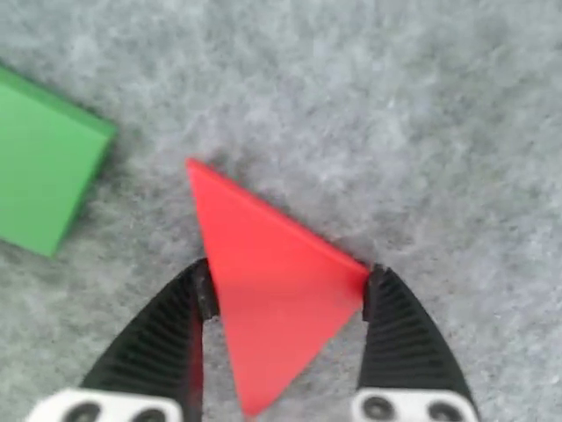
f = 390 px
> The surface at (480, 281) is further than the surface at (369, 121) by how much? Answer in cm.
3.0 cm, approximately.
> How far is the red triangle at (273, 303) from where the picture was taken? Answer in cm.
Roughly 11.4 cm from the viewpoint.
> How far from the surface at (369, 121) is the red triangle at (273, 303)? Answer in cm.
Just about 5.7 cm.
> How far back from the surface at (294, 60) is the surface at (219, 308) along the optical axis? Answer in cm.
The surface at (219, 308) is farther by 2.2 cm.
